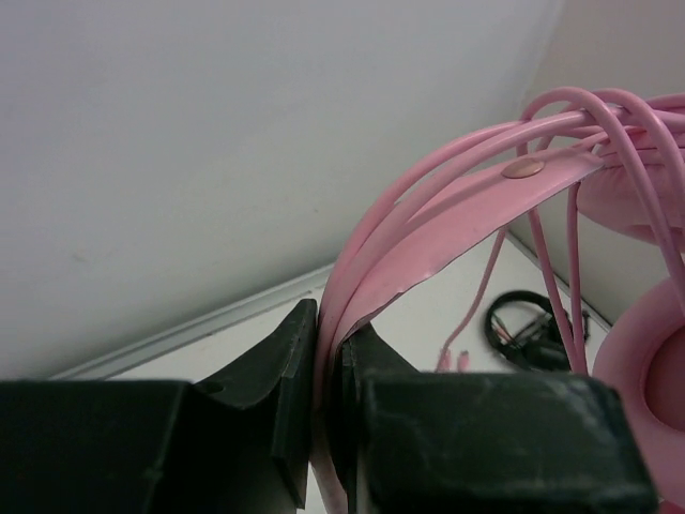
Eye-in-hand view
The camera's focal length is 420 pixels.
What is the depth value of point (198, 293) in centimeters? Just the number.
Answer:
78.2
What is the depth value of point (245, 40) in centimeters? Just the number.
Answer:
51.7
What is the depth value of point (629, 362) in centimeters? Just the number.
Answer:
17.9
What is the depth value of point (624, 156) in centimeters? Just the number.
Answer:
11.4
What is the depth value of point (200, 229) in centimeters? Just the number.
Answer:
68.2
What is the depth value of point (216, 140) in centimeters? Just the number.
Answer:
58.9
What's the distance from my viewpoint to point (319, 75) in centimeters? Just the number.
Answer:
60.4
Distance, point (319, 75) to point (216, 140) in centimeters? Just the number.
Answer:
17.6
